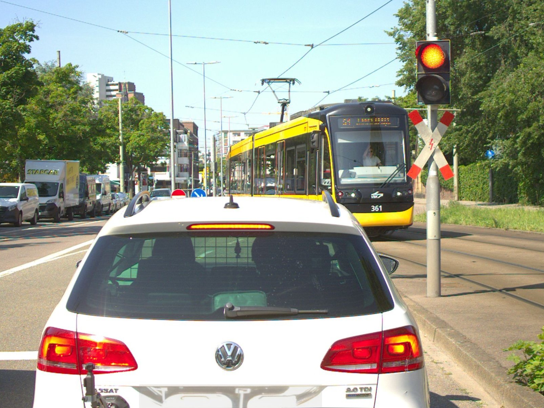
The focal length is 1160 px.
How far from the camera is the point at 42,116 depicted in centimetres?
6519

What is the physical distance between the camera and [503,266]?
18.7 metres

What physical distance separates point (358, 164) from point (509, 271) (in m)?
13.2

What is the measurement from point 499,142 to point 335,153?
3503cm

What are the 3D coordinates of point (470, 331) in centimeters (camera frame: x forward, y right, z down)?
(1067, 182, 116)

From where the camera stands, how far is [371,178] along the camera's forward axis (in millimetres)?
28929

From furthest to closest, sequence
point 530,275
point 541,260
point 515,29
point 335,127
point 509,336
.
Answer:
point 515,29
point 335,127
point 541,260
point 530,275
point 509,336

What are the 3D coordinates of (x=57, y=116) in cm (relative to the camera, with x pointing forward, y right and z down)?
(6573, -1210, -490)

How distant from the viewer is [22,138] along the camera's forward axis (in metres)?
63.2

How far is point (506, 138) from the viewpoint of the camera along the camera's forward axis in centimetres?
6341

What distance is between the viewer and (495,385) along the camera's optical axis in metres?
8.46

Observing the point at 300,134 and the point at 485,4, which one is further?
the point at 485,4

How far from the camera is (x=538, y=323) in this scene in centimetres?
1131

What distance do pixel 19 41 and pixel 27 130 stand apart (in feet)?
14.1

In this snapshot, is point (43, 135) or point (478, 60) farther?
point (43, 135)

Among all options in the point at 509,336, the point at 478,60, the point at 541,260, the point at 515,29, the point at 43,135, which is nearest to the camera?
the point at 509,336

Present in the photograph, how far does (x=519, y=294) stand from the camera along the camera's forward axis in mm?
14398

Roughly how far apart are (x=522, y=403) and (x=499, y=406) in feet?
1.44

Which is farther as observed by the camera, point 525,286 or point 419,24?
point 419,24

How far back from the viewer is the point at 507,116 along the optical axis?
60.0 m

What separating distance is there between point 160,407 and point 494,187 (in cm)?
6900

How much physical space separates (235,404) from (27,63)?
175 feet

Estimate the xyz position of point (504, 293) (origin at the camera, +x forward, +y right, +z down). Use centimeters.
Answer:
(1446, 287, 110)
